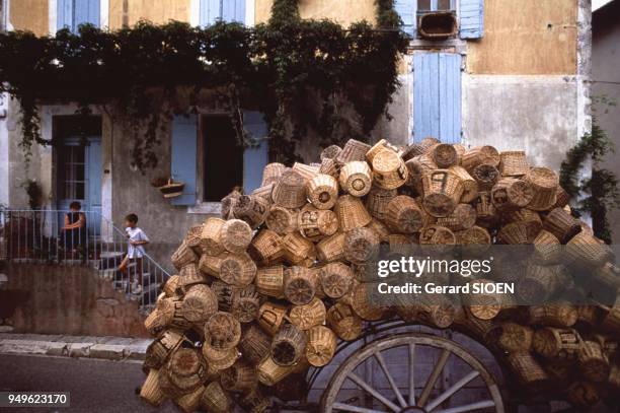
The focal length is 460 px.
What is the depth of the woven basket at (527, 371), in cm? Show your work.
Edge pixels: (512, 351), (542, 389)
Physical size ≈ 28.3 cm
Apparent size = √((542 - 512)² + (389 - 351)²) = 48 px
Distance = focal length × physical size / apparent size = 460 × 28.3 / 48 = 271.2 cm
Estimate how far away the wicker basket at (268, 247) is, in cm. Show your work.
Edge pixels: (266, 229), (266, 265)
Physical size ≈ 21.9 cm
Apparent size = 265 - 229 = 36 px
Distance = focal length × physical size / apparent size = 460 × 21.9 / 36 = 279.8 cm
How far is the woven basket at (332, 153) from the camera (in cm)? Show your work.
Edge pixels: (321, 152), (341, 152)
Physical size ≈ 14.7 cm
Apparent size = 341 - 321 = 20 px
Distance = focal length × physical size / apparent size = 460 × 14.7 / 20 = 338.1 cm
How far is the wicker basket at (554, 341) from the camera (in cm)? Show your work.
Edge pixels: (533, 342), (582, 344)
Physical size ≈ 28.8 cm
Apparent size = √((582 - 533)² + (344 - 342)²) = 49 px
Distance = focal length × physical size / apparent size = 460 × 28.8 / 49 = 270.4 cm
